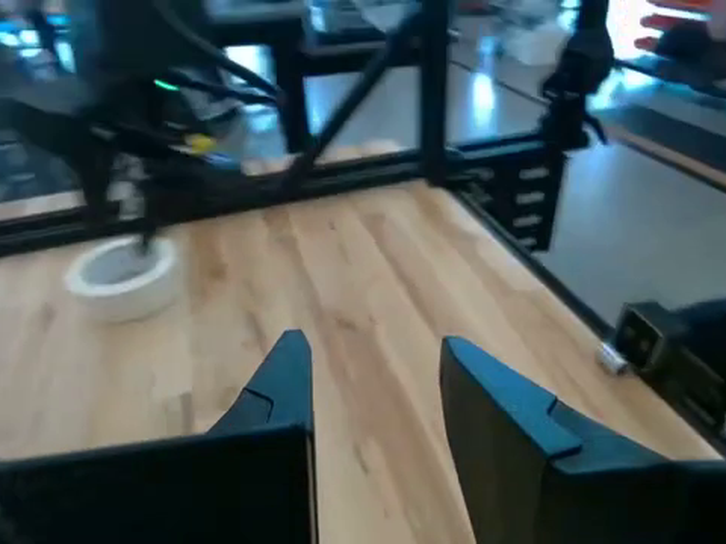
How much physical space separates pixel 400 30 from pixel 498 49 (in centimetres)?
421.9

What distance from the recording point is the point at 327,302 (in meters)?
0.512

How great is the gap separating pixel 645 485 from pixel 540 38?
4578 millimetres

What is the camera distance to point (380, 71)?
25.44 inches

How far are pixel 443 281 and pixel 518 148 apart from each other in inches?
13.71

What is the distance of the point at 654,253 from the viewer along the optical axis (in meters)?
1.826

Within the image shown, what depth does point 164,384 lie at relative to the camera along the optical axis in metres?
0.429

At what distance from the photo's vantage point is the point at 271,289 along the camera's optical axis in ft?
1.763

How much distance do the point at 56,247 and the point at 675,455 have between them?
70.9cm

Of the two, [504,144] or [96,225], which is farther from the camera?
[504,144]

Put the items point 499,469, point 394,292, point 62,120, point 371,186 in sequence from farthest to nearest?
point 371,186 → point 394,292 → point 62,120 → point 499,469

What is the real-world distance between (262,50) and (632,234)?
5.222 ft

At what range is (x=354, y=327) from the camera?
478mm

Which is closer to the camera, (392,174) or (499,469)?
(499,469)

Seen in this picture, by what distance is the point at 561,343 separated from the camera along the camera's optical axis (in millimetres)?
444

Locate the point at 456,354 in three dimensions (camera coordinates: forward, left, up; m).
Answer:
(0.094, -0.018, -0.016)

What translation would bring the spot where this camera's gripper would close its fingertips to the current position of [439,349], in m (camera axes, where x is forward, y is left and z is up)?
(0.339, -0.059, -0.051)

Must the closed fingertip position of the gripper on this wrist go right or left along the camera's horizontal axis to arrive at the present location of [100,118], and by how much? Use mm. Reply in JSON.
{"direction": "left", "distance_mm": 179}

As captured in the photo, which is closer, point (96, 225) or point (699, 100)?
point (96, 225)

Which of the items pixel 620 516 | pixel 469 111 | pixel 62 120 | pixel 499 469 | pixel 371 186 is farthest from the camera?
pixel 469 111

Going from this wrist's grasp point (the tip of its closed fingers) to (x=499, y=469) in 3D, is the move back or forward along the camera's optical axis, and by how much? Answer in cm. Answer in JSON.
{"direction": "back", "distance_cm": 3.8}

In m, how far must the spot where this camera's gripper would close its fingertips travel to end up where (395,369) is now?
0.327

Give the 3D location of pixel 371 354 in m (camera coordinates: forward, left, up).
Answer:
(0.447, -0.008, -0.075)

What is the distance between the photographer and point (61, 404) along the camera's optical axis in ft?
1.371

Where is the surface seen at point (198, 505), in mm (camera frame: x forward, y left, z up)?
(36, 12, -17)

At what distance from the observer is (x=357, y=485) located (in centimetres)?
34.2

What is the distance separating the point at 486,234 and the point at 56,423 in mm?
484
